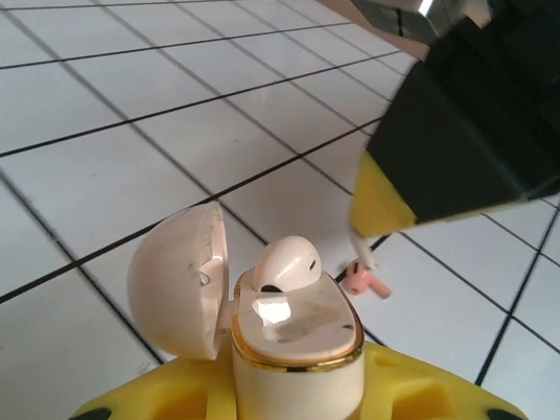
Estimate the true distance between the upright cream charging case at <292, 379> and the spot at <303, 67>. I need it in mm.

479 millimetres

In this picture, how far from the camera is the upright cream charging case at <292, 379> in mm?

58 millimetres

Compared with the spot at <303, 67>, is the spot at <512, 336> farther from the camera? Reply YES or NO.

NO

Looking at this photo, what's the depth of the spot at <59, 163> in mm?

270 millimetres

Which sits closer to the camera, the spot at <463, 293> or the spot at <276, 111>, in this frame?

The spot at <463, 293>

